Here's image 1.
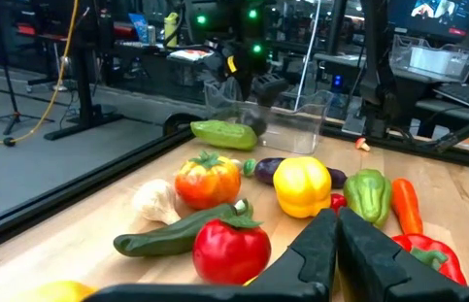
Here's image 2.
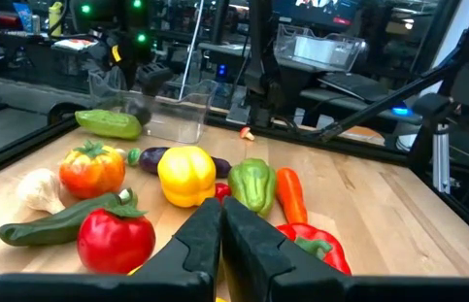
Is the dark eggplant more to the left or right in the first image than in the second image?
right

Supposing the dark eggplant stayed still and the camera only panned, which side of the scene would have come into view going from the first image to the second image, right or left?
right

